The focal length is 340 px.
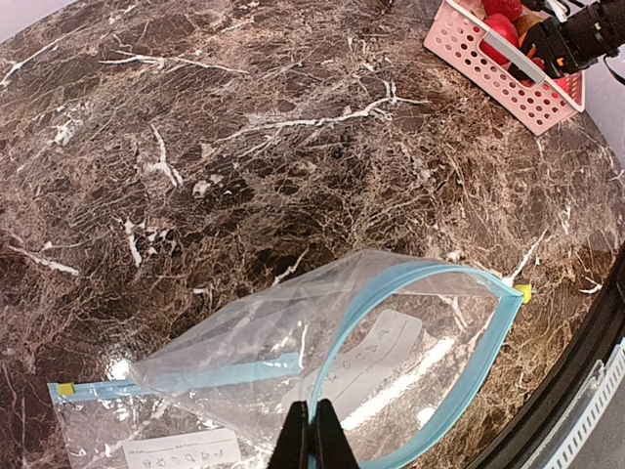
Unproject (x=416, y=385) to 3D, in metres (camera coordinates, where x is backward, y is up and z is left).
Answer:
(-0.248, -0.124, -0.093)

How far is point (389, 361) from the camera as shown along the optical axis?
0.826 feet

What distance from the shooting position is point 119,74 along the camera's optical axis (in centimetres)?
28.1

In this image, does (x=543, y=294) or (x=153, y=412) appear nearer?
(x=153, y=412)

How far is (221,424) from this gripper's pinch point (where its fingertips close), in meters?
0.156

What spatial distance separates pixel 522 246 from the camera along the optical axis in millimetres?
296

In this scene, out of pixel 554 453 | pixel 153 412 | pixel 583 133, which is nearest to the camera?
pixel 153 412

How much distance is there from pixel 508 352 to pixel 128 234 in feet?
1.140

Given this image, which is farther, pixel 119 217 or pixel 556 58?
pixel 556 58

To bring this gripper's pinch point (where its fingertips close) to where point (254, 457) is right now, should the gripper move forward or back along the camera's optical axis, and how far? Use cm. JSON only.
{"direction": "forward", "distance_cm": 11.4}

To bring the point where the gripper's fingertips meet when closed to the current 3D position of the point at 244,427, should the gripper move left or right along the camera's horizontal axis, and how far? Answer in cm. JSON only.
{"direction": "left", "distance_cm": 4.5}

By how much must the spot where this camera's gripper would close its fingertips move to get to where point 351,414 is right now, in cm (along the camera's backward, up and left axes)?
(-14.3, -8.6, -3.4)

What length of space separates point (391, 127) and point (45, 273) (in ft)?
1.115

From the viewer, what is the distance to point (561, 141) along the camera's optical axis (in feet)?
1.192

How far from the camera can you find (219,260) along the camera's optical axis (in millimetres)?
246

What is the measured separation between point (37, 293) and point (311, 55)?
1.141ft

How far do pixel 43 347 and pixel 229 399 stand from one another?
157 millimetres

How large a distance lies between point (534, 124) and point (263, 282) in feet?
1.240

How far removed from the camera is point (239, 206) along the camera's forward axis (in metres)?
0.261

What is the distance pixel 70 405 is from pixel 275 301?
186 millimetres

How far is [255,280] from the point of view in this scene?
0.807 ft

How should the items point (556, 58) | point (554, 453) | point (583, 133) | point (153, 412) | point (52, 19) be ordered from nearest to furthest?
point (153, 412) → point (554, 453) → point (556, 58) → point (52, 19) → point (583, 133)

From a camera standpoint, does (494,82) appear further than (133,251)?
Yes

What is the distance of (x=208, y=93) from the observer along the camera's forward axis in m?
0.288

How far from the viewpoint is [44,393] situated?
19.0 centimetres

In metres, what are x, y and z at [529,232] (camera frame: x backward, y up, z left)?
(-0.303, 0.004, -0.242)

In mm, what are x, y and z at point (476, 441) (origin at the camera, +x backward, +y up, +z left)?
(-231, -182, -153)
